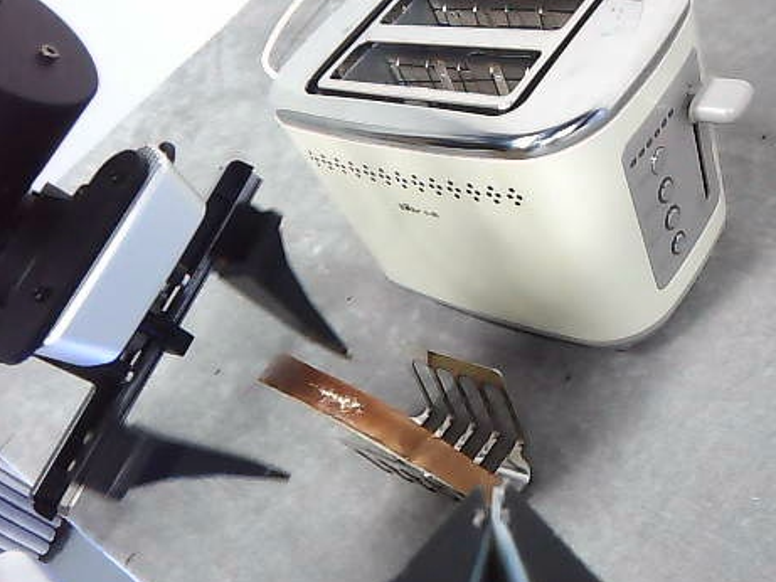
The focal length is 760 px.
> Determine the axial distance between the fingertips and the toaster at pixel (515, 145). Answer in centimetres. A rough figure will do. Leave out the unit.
27
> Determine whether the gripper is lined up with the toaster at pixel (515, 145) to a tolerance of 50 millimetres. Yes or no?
Yes
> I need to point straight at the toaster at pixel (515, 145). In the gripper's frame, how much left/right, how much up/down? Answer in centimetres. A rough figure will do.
right 1 and up 4
